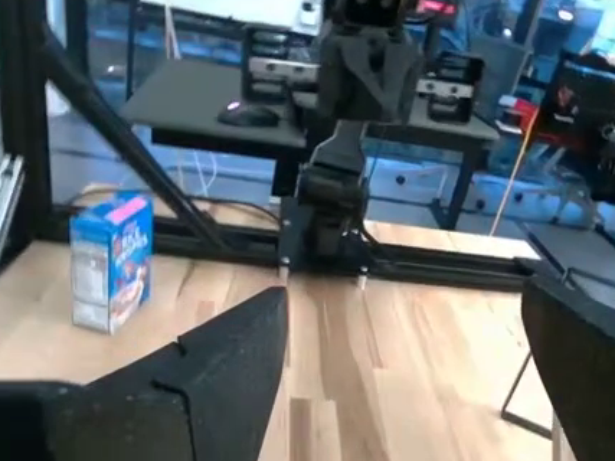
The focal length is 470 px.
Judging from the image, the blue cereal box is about 0.13 meters long.
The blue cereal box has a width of 0.08 meters.
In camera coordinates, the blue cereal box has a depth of 0.42 meters.
